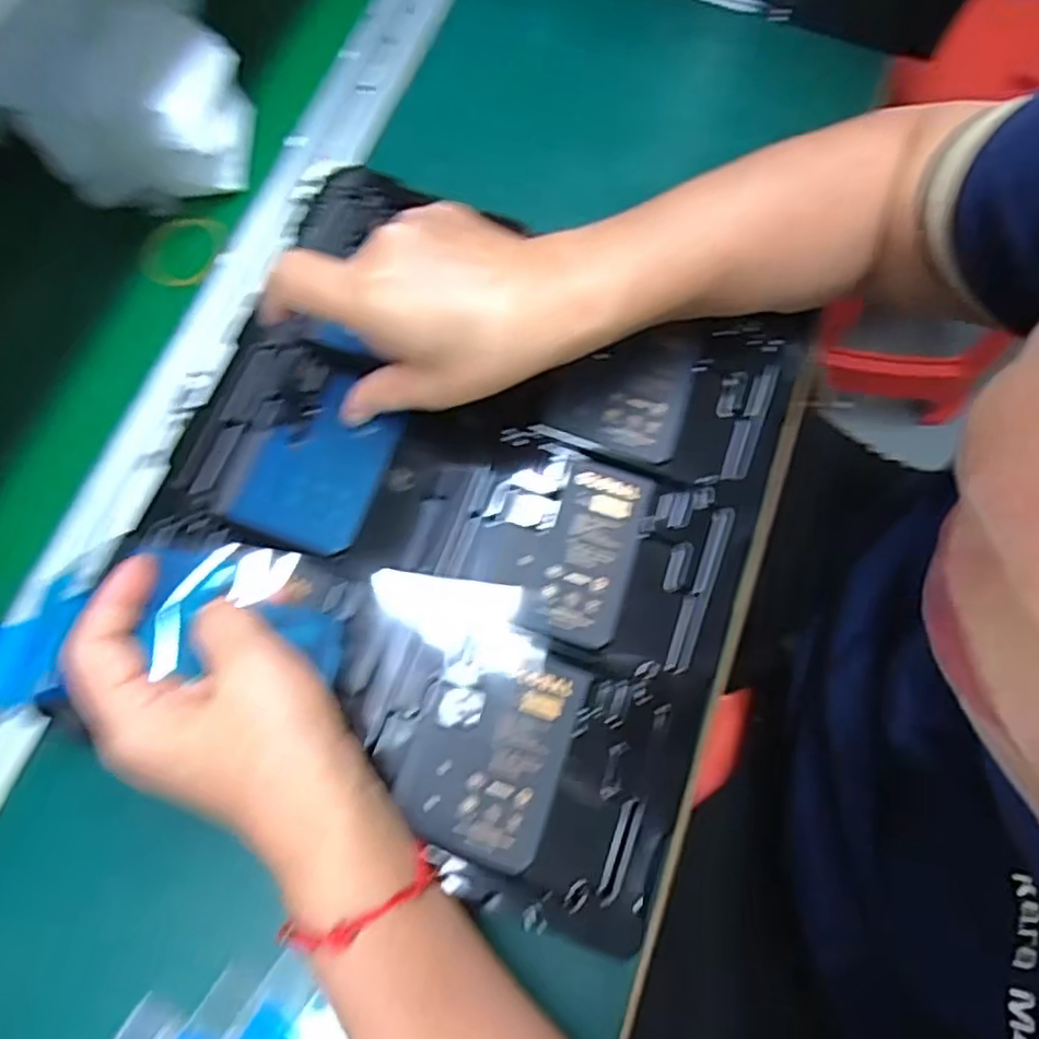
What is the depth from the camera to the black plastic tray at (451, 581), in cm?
34.5
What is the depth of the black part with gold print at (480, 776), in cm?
32.4
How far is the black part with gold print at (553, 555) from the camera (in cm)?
35.3
